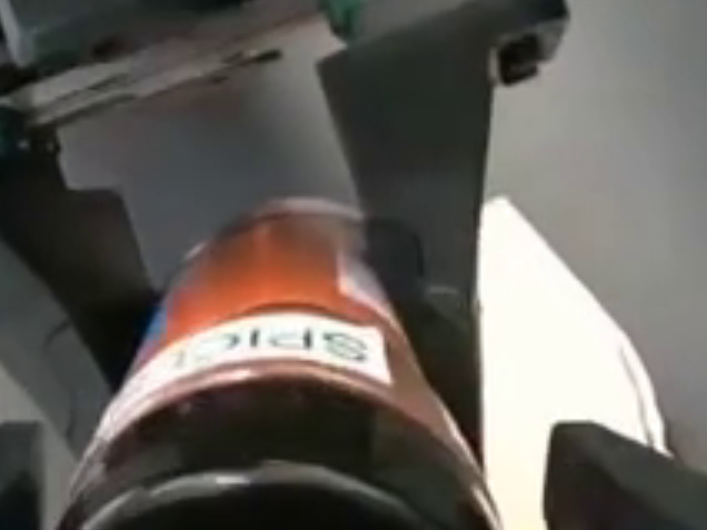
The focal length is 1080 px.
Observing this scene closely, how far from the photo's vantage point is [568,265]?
0.341m

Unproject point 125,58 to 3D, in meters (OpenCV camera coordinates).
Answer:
(-0.032, -0.028, 0.146)

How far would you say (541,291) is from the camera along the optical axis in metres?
0.332

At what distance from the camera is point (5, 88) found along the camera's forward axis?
148mm

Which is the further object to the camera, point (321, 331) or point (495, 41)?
point (495, 41)

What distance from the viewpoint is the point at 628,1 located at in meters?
0.385

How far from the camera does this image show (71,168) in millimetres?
452

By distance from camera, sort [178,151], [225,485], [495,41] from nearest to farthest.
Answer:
[225,485]
[495,41]
[178,151]

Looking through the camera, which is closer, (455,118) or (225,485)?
(225,485)

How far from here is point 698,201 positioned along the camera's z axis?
0.337 m

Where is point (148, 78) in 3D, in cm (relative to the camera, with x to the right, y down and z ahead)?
(-3.0, -2.7, 15.2)

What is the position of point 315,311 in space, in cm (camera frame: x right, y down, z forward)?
(-0.4, 0.4, 9.9)

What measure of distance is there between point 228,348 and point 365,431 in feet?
0.059

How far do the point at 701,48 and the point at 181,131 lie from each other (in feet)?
0.643

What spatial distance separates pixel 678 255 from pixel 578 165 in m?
0.046

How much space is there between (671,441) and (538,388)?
1.47 inches

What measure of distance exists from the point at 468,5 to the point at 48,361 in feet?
0.243

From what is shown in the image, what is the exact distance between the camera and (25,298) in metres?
0.144

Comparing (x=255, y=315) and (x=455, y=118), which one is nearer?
(x=255, y=315)

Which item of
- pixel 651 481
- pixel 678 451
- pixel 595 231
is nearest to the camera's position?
pixel 651 481

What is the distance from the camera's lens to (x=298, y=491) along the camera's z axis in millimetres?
68

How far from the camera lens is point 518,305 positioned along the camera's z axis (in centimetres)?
33.2

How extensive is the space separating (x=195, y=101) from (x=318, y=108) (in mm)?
61
